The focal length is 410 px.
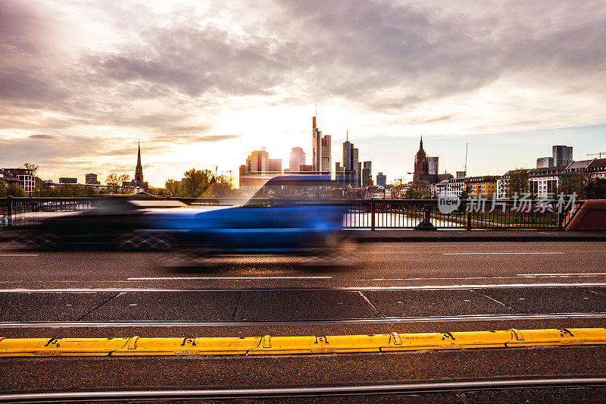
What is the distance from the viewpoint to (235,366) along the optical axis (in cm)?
360

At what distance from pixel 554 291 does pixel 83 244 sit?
12.1m

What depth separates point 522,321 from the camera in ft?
16.0

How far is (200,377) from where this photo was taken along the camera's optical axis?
339 centimetres

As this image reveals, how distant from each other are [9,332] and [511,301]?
20.9ft

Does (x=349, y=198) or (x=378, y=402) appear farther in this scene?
(x=349, y=198)

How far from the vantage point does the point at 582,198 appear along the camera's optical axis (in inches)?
3120

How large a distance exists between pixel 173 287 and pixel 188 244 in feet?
17.0

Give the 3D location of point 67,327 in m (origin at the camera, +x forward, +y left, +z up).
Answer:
(4.64, 2.70, -1.43)

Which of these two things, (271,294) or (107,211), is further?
(107,211)

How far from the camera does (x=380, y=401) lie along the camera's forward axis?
121 inches

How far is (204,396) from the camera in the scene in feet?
10.3

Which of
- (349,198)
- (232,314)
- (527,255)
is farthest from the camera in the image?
(349,198)

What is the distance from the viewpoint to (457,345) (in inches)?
160

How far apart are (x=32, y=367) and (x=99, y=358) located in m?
0.53

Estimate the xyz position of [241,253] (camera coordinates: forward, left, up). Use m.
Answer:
(10.76, 1.64, -1.37)

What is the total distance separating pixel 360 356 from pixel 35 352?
10.1 ft

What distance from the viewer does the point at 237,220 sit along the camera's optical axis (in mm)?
10906

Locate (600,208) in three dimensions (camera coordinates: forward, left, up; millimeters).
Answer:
(16781, -12294, -251)

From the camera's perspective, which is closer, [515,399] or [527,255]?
[515,399]

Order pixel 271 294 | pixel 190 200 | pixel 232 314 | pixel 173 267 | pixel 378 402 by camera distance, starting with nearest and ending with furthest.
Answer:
pixel 378 402 < pixel 232 314 < pixel 271 294 < pixel 173 267 < pixel 190 200

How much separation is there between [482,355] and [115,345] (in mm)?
3556

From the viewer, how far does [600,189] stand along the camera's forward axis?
249ft
